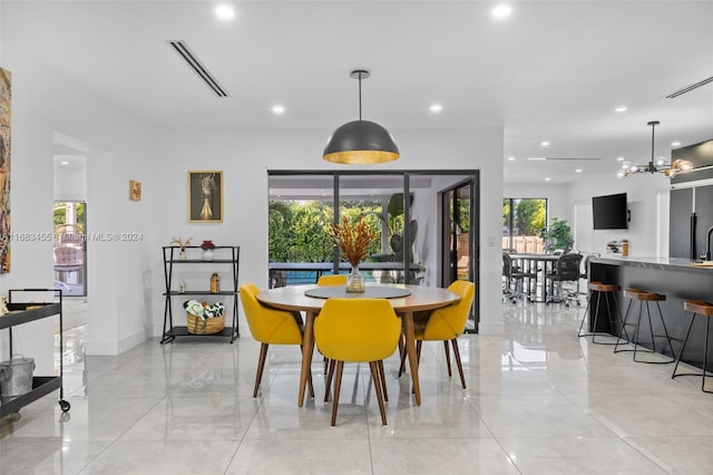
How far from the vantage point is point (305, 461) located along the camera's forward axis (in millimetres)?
2422

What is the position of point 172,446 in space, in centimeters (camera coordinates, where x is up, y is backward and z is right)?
(-118, -260, -104)

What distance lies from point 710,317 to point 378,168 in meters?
3.60

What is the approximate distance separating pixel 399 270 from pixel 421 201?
3.12 feet

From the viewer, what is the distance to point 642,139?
6461mm

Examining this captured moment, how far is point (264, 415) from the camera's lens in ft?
9.99

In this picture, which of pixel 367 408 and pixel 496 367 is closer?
pixel 367 408

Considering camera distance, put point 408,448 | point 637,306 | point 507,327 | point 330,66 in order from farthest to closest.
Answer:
point 507,327 > point 637,306 > point 330,66 > point 408,448

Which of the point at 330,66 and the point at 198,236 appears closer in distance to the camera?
the point at 330,66

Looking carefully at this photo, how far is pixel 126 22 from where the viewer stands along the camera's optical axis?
2.86 metres

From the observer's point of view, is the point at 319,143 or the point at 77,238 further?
the point at 77,238

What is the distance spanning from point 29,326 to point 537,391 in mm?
3789

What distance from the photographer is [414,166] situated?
18.7ft

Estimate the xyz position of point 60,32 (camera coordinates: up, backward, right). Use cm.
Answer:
(133, -300, -192)

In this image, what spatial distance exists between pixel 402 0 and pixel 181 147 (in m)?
3.83

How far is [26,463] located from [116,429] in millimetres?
485

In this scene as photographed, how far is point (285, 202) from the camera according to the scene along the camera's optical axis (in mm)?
5898

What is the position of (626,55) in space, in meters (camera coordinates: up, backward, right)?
(1.33, -3.38, 1.98)

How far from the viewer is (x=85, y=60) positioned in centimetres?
346

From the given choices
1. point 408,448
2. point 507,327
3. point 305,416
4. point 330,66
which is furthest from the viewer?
point 507,327

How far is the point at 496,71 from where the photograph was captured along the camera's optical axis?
372cm

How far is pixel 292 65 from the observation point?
356 cm

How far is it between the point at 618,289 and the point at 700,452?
3.16 metres
